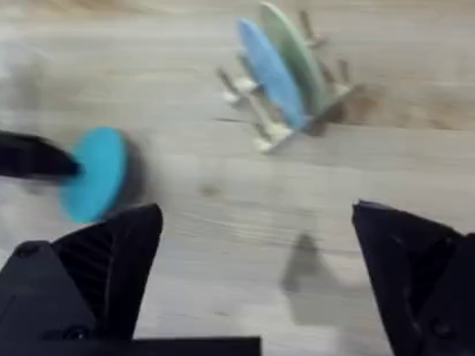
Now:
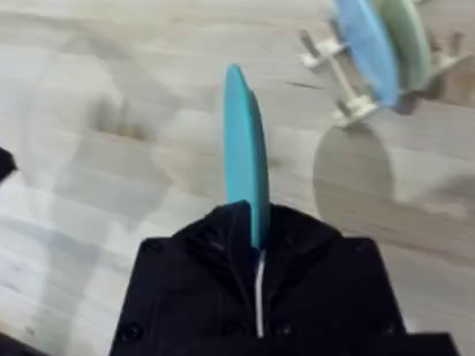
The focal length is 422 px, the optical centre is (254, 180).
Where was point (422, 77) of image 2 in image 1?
[321, 102]
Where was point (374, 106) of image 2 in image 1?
[289, 132]
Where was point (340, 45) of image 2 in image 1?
[255, 83]
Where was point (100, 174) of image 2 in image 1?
[40, 220]
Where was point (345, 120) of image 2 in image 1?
[266, 145]
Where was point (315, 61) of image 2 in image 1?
[235, 98]
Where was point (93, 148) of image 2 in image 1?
[33, 195]
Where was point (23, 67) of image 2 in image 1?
out of view
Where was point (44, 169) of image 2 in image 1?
out of view
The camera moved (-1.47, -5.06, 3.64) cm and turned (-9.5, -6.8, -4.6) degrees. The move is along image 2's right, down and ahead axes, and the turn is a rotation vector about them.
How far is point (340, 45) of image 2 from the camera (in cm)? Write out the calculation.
Same point in image 1: (255, 83)
Lens distortion: small
Corrected for the turn = (255, 83) rotated by (9.5, 6.8, 4.6) degrees = (318, 7)
Parallax in y = 7 − 45 = -38 px
Pixels from centre = 7 − 180 = -173 px
Depth = (focal length × move down − pixels from centre × move ahead) / parallax = (422 × (-5.06) − (-173) × 3.64) / (-38) = (-2135.32 − (-629.72)) / (-38) = -1505.6 / (-38) = 39.6 cm
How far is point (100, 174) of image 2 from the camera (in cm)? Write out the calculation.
Same point in image 1: (40, 220)
Lens distortion: small
Corrected for the turn = (40, 220) rotated by (9.5, 6.8, 4.6) degrees = (100, 135)
Parallax in y = 135 − 174 = -39 px
Pixels from centre = 135 − 180 = -45 px
Depth = (focal length × move down − pixels from centre × move ahead) / parallax = (422 × (-5.06) − (-45) × 3.64) / (-39) = (-2135.32 − (-163.8)) / (-39) = -1971.52 / (-39) = 50.6 cm
